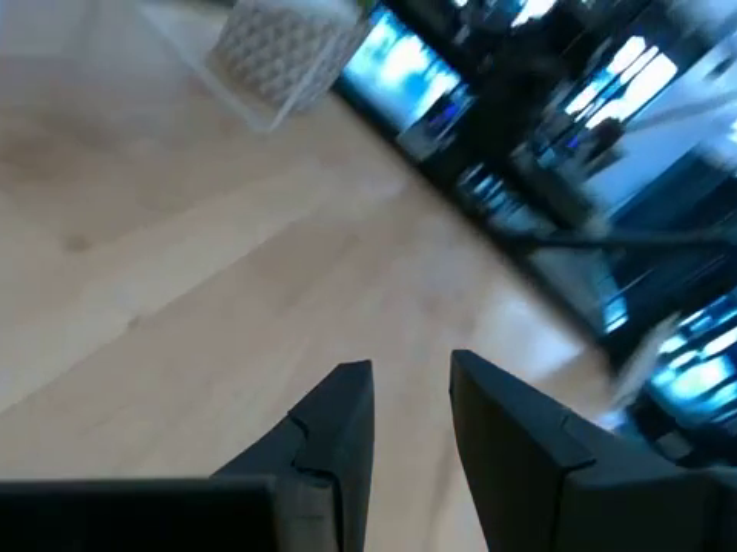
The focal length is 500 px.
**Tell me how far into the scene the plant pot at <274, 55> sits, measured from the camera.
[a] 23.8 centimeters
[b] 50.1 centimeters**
b

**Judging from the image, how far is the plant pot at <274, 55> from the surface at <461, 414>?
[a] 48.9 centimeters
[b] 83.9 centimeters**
a

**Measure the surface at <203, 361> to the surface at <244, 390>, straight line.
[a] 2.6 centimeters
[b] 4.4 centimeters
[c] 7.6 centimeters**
a

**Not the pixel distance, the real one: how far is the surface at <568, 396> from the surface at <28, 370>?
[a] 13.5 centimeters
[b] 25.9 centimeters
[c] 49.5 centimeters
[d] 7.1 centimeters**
c

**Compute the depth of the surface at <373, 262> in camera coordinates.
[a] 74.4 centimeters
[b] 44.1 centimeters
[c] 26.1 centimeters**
b

